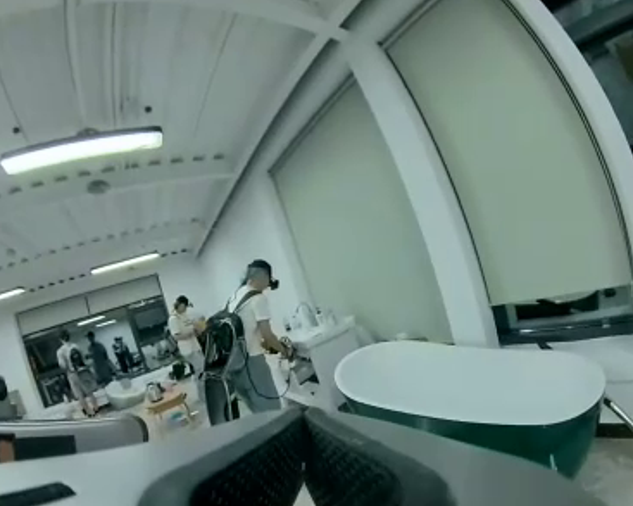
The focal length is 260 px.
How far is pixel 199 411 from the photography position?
2801 millimetres

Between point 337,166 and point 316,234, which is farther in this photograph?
point 316,234

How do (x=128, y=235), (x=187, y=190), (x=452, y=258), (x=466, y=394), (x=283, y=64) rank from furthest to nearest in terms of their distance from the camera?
(x=128, y=235)
(x=187, y=190)
(x=283, y=64)
(x=452, y=258)
(x=466, y=394)

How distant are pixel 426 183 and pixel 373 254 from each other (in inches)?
28.86

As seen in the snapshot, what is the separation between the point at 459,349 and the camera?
4.191ft

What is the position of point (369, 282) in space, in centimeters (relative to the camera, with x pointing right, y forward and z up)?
(43.0, 205.6, -23.2)

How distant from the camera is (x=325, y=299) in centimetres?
252.8

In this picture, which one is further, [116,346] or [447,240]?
[116,346]

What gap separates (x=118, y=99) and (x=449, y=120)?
2.189 meters

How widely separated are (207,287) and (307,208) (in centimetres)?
319.1

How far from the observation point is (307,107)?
2039 mm

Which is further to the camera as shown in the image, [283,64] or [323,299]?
[323,299]

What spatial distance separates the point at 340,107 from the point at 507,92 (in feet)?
4.007

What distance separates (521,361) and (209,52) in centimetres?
256.0

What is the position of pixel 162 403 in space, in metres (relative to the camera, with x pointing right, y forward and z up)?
(-1.659, 2.265, -1.582)

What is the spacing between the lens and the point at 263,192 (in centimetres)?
280.9

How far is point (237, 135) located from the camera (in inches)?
99.98

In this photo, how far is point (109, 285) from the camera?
4.060 meters

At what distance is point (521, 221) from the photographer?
1156mm

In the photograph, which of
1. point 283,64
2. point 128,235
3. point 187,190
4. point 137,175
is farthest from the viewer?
point 128,235

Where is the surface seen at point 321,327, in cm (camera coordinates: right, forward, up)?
(4.5, 209.6, -61.4)

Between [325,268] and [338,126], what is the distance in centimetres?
124.4

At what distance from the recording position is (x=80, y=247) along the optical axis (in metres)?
3.238
